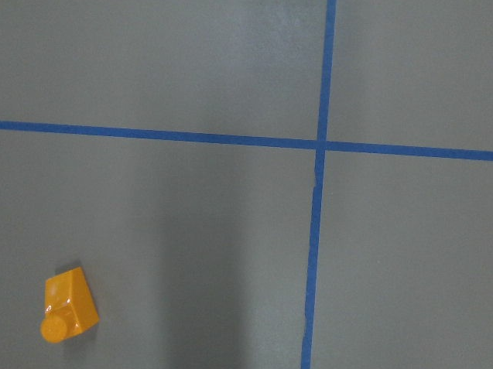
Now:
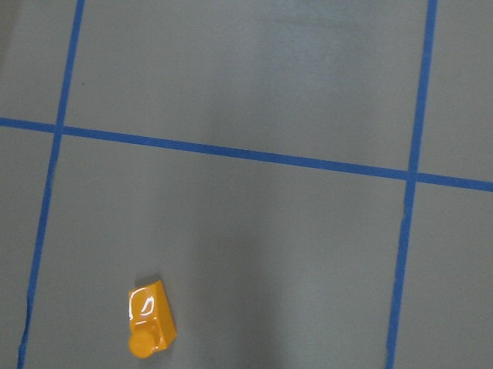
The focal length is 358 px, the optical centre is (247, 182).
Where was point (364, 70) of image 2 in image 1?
[269, 43]
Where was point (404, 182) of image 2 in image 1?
[314, 151]
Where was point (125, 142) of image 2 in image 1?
[37, 130]
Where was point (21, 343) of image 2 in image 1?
out of view
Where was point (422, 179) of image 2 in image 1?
[331, 147]
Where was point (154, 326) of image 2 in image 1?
[69, 311]
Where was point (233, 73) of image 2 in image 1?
[140, 53]
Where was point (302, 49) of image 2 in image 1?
[208, 26]
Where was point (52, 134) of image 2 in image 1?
out of view
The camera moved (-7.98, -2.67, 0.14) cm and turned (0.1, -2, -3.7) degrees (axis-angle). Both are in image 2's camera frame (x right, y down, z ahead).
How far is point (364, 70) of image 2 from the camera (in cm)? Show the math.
Match in image 1: (269, 43)
Lens distortion: small
With the camera's turn undone = (269, 43) rotated by (-0.1, 2, 3.7) degrees = (290, 45)
Shift in x = 290 - 364 = -74 px
Pixels from centre = 290 - 247 = 43 px
Depth = (focal length * move right - pixels from centre * move ahead) / shift = (358 * (-7.98) - 43 * 0.14) / (-74) = (-2856.84 - 6.02) / (-74) = -2862.86 / (-74) = 38.7 cm
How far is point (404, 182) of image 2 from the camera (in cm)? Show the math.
Match in image 1: (314, 151)
Lens distortion: small
With the camera's turn undone = (314, 151) rotated by (-0.1, 2, 3.7) degrees = (329, 156)
Shift in x = 329 - 404 = -75 px
Pixels from centre = 329 - 247 = 82 px
Depth = (focal length * move right - pixels from centre * move ahead) / shift = (358 * (-7.98) - 82 * 0.14) / (-75) = (-2856.84 - 11.48) / (-75) = -2868.32 / (-75) = 38.2 cm
